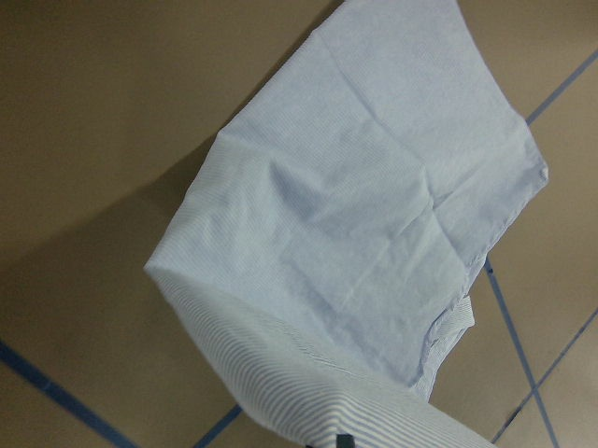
farther from camera (the surface at x=385, y=61 vs the surface at x=194, y=148):
the surface at x=385, y=61
less depth (the surface at x=398, y=170 vs the surface at x=314, y=29):
the surface at x=314, y=29
est. distance the surface at x=405, y=349 to the surface at x=194, y=148:
12.1 inches
farther from viewpoint the surface at x=405, y=349 vs the surface at x=283, y=216:
the surface at x=405, y=349
